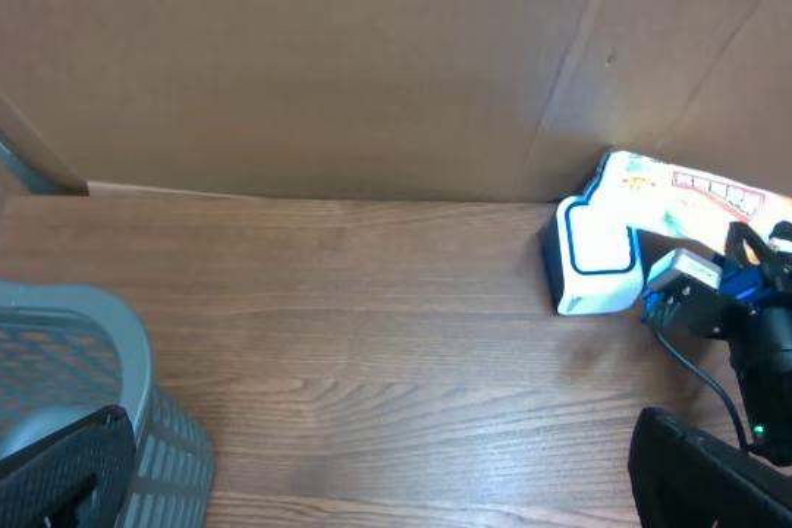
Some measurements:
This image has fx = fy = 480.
the grey slotted plastic basket seen at (24, 354) lateral position vs fingertips ... left by 0.277 m
fingertip plane to the grey slotted plastic basket seen at (24, 354) ... 0.234 m
